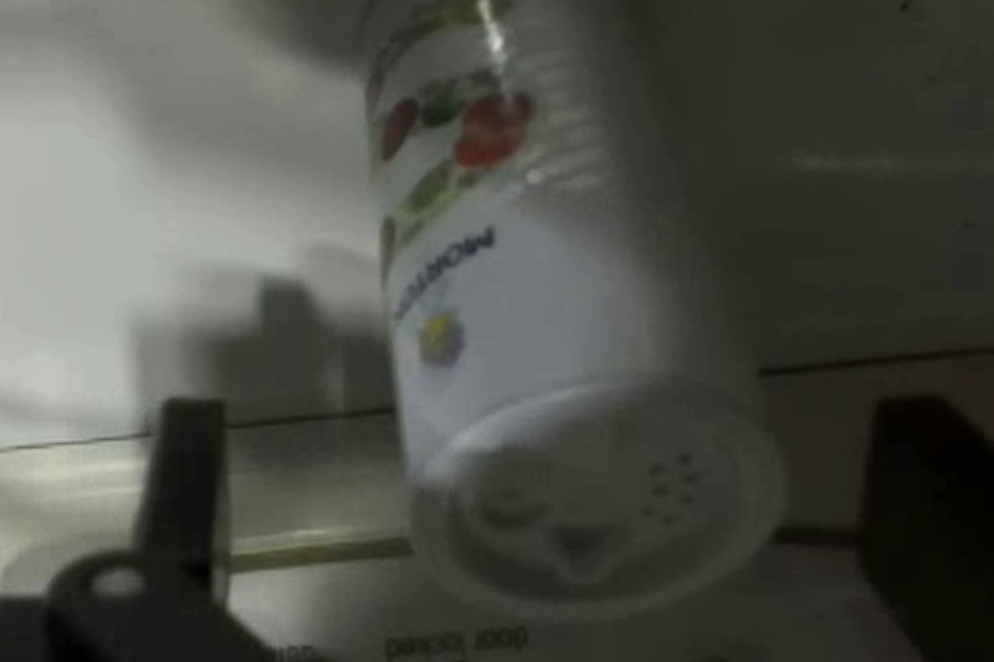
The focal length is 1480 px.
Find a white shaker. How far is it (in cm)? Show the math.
Pixel: (534, 256)
Edge pixels: (382, 296), (705, 250)
Size in pixels = √((705 − 382)² + (296 − 250)²) = 326 px
Physical size ≈ 3.7 cm
Depth = focal length × physical size / size in pixels = 1480 × 3.7 / 326 = 16.8 cm
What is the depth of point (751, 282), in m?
0.25
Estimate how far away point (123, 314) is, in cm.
25.6
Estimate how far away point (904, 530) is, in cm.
15.4
